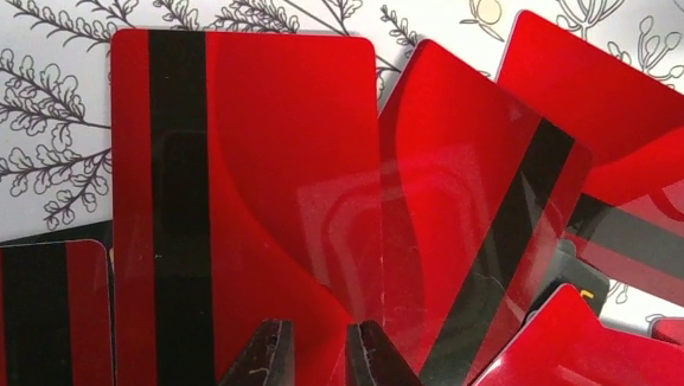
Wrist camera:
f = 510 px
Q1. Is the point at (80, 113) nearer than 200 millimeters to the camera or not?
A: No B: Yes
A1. B

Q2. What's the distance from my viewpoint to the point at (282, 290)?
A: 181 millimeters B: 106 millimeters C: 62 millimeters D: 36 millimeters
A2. B

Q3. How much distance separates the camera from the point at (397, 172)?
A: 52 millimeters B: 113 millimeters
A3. B

